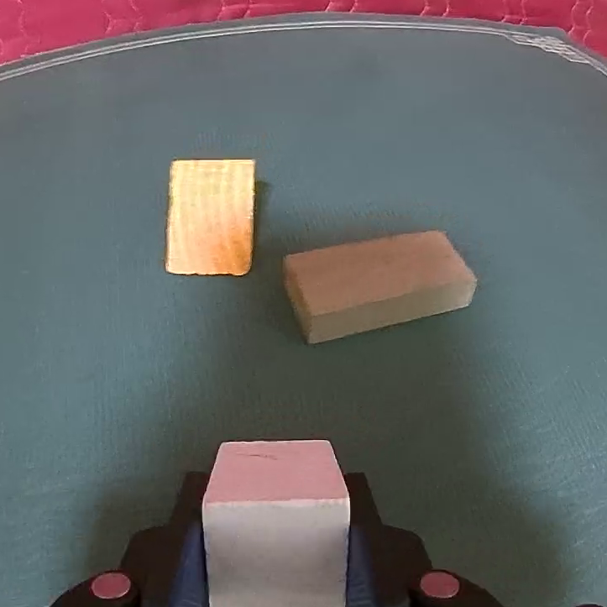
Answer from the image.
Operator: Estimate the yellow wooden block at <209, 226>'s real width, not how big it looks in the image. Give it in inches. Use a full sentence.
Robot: A grasp on the yellow wooden block at <209, 226> requires a jaw opening of about 1.2 in.
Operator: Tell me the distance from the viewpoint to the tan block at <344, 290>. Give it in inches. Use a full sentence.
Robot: The estimated depth of the tan block at <344, 290> from the camera is 6.2 in.
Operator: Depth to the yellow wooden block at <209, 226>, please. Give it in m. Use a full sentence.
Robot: The camera sees the yellow wooden block at <209, 226> at a depth of 0.177 m.
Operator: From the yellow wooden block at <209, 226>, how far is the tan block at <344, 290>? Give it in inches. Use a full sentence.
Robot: Going straight from the yellow wooden block at <209, 226> to the tan block at <344, 290> covers 2.2 in.
